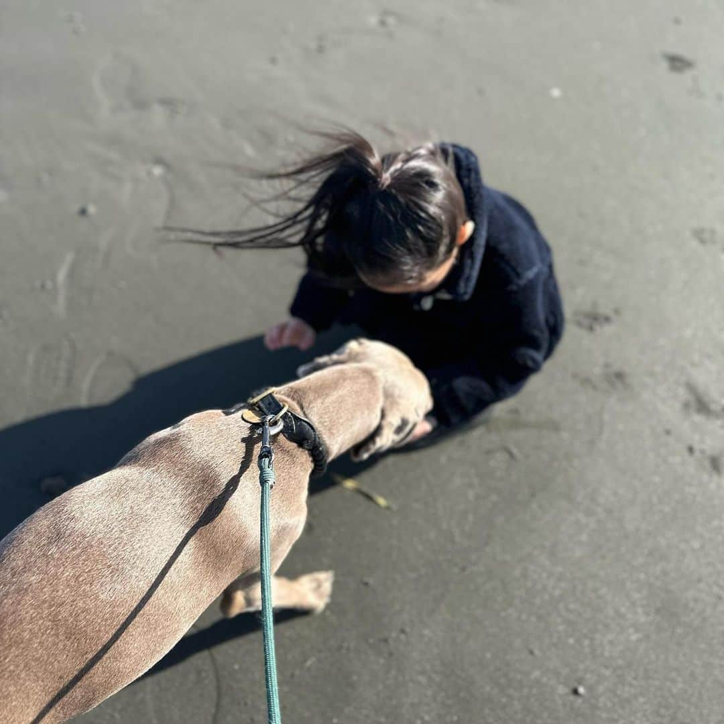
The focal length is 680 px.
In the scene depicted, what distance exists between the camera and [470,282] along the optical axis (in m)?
2.28

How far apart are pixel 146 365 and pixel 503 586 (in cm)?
171

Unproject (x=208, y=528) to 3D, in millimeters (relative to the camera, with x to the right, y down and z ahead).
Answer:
(-387, 419, 1723)

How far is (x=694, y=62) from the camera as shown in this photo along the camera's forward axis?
3.88 meters

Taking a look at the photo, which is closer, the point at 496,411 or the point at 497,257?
the point at 497,257

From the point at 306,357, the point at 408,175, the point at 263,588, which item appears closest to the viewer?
the point at 263,588

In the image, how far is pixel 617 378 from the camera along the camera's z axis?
2.94 metres

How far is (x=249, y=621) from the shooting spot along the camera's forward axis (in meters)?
2.42

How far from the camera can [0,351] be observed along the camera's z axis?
2.94 metres

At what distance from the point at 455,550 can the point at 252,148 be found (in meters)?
2.28

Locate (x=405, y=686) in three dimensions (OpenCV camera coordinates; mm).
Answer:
(148, 1094, 2305)

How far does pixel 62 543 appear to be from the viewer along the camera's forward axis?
1.61 metres

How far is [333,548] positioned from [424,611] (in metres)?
0.41

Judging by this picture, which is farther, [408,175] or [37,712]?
[408,175]

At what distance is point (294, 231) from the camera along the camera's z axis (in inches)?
93.2

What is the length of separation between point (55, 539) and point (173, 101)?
283 cm

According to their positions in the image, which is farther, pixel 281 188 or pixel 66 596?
pixel 281 188

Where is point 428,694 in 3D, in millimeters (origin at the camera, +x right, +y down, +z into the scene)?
(223, 1112, 2291)

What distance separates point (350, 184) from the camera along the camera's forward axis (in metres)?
2.09

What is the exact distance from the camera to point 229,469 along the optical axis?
1770mm

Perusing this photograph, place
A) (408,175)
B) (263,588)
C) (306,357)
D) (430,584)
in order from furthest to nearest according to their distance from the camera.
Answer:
(306,357), (430,584), (408,175), (263,588)

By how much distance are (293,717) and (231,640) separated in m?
0.33

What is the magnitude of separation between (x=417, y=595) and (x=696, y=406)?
1401 millimetres
